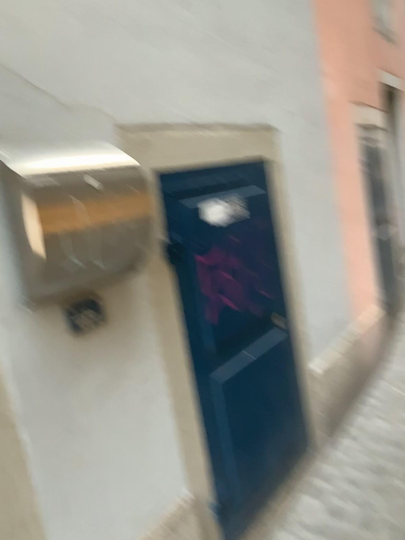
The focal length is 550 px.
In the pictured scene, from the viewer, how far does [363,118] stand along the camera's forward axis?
315 cm

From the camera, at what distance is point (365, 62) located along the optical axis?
332cm

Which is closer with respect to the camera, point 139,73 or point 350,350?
point 139,73

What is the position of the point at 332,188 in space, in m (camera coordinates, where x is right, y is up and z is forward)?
(0.64, 0.40, 2.69)

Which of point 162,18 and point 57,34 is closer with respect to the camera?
point 57,34

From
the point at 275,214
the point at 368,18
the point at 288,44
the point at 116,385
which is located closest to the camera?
the point at 116,385

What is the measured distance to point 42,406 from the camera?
48.1 inches

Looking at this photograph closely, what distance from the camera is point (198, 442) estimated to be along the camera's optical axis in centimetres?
169

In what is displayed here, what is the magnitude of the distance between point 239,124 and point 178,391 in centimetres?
98

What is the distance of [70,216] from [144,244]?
328mm

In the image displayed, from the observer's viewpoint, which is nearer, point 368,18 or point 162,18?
point 162,18

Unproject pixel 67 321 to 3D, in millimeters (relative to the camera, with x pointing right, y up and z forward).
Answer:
(-315, -121, 1294)

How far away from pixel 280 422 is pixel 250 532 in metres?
0.41

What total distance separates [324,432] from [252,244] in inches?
39.6

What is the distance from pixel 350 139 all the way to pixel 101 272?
6.70ft

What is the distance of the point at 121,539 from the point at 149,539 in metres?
0.11

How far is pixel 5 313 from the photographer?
116 cm

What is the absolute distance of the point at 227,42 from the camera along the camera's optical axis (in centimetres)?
195

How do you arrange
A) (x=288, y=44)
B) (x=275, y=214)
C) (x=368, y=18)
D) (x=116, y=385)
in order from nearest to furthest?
1. (x=116, y=385)
2. (x=275, y=214)
3. (x=288, y=44)
4. (x=368, y=18)

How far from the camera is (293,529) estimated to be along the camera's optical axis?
6.72 ft

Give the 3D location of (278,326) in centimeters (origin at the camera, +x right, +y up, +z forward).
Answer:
(30, -22, 214)

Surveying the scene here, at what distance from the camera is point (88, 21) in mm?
1403

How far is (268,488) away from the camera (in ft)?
6.59
